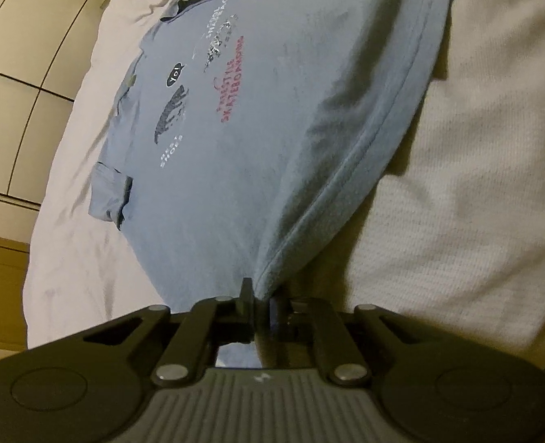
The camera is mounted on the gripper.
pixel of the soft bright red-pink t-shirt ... no soft bright red-pink t-shirt in this image
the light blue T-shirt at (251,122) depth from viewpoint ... 19.6 cm
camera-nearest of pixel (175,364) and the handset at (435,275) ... handset not visible
